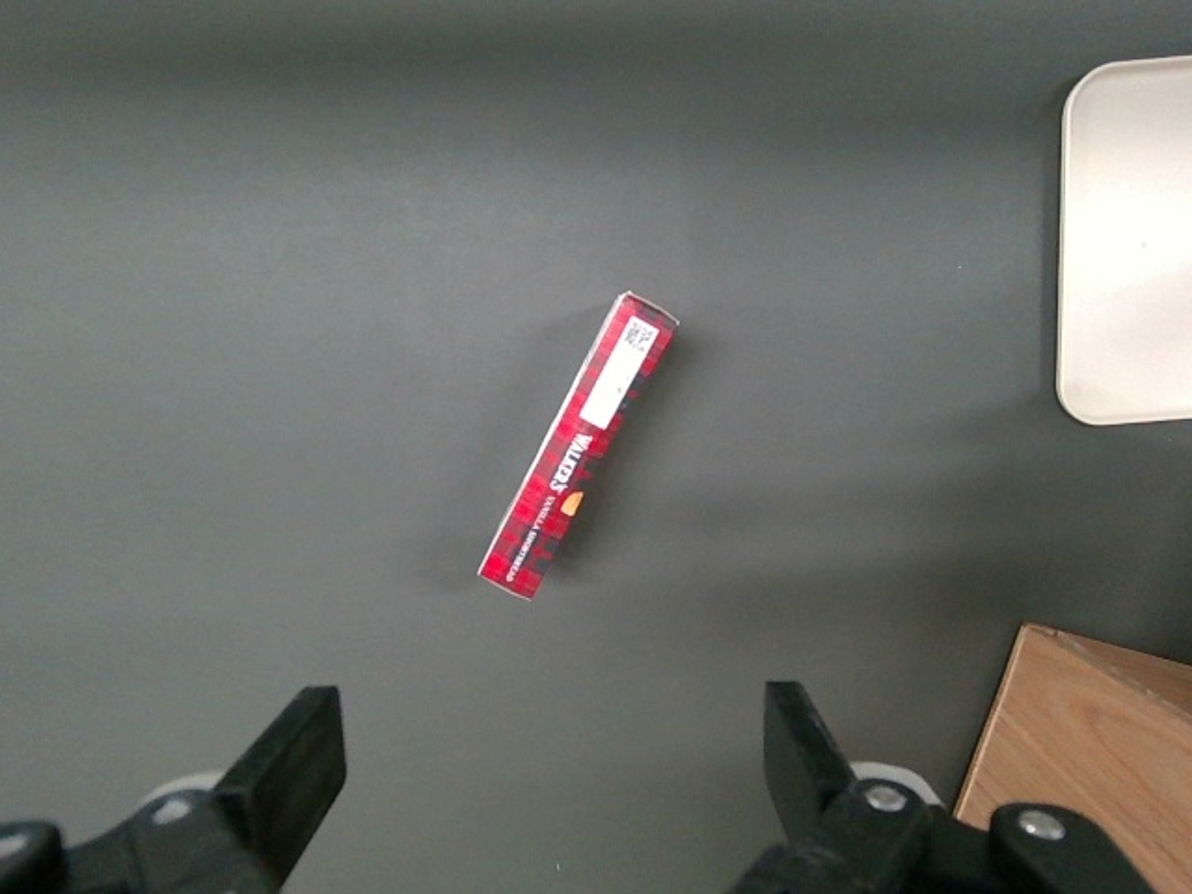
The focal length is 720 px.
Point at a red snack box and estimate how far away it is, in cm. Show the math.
Pixel: (636, 336)
Edge pixels: (505, 589), (651, 302)
Size in pixels = sqrt((651 - 505)^2 + (589 - 302)^2) = 322 px
Actual size: about 21.7 cm
Depth = focal length * actual size / size in pixels = 720 * 21.7 / 322 = 48.5 cm
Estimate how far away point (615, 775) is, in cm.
60.2
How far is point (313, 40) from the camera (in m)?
0.51
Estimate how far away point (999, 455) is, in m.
0.57
